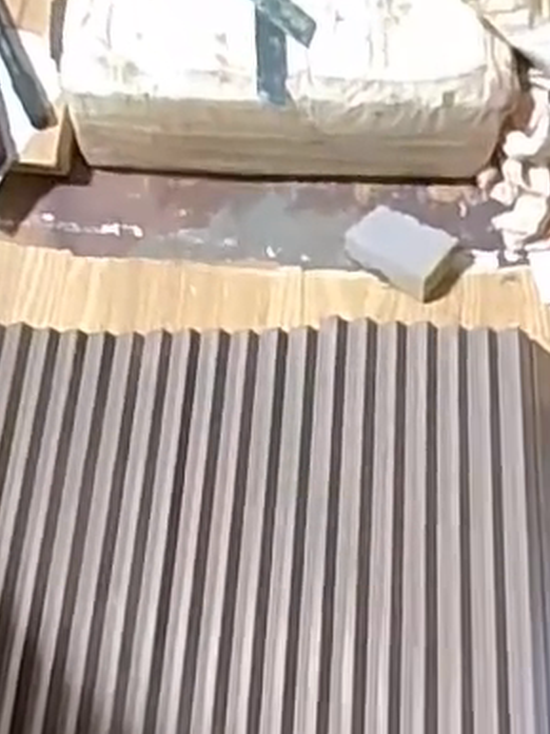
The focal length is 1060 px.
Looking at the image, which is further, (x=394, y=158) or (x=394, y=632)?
(x=394, y=158)

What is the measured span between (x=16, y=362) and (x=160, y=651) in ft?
0.536

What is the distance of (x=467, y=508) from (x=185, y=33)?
0.315 meters

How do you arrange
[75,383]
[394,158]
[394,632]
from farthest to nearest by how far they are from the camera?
[394,158], [75,383], [394,632]

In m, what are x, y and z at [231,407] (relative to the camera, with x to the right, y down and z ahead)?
(-0.022, 0.020, 0.526)

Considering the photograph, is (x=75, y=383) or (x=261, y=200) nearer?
(x=75, y=383)

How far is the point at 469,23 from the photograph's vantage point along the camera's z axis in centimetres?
61.0

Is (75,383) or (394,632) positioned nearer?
(394,632)

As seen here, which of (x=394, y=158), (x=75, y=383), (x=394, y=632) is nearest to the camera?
(x=394, y=632)

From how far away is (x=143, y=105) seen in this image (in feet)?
2.010

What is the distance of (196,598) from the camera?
0.486m

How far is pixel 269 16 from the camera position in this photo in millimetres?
610

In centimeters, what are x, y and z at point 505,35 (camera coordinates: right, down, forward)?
(13.2, -19.1, 61.1)

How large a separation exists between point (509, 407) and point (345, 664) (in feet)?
0.487

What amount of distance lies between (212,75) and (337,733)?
0.360 m

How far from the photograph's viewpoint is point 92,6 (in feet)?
2.028

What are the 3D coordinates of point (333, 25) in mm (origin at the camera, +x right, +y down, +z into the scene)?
(34, -198, 611)

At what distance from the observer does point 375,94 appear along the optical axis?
60.2cm

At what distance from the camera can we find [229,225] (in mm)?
682

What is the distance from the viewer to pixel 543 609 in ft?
1.615

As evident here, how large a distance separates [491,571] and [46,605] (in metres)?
0.204

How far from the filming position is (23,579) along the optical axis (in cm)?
48.9

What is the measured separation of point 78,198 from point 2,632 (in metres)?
0.310
